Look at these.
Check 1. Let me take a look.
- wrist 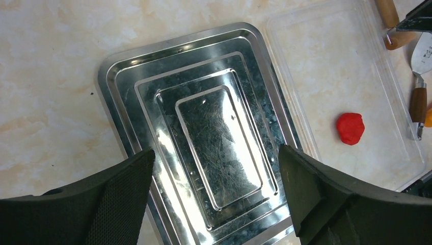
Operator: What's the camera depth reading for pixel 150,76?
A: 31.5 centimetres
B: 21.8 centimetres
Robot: A
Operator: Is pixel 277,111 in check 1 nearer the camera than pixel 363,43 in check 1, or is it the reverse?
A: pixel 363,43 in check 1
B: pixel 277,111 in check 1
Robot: B
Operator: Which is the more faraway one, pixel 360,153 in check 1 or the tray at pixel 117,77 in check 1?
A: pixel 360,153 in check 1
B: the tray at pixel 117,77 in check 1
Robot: A
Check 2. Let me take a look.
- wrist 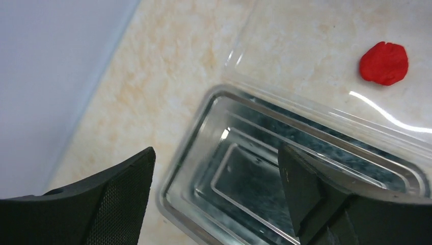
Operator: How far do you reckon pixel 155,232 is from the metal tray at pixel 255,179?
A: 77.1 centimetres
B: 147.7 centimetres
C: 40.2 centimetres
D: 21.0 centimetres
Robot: D
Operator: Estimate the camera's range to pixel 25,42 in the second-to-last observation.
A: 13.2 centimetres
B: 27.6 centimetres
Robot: B
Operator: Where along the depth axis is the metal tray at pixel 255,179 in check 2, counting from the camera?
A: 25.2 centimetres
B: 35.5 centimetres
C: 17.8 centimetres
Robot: B
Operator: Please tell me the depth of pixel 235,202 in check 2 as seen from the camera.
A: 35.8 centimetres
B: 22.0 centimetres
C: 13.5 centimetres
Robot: A
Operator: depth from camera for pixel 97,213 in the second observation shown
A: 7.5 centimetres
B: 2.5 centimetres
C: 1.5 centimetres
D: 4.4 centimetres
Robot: A
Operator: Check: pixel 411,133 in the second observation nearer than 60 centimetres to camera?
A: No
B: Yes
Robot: B
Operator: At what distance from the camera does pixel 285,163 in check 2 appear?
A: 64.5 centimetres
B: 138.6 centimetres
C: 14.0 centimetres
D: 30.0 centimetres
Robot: C
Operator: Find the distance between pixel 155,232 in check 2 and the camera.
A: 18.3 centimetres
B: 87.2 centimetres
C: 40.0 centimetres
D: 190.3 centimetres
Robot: C
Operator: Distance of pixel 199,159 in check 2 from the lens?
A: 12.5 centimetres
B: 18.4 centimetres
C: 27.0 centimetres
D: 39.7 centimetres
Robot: D
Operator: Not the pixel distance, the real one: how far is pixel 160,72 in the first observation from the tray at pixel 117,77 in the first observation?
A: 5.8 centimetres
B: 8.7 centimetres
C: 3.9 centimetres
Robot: A
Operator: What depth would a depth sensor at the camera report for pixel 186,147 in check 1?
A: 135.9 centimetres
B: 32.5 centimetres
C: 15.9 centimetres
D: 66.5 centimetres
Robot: B
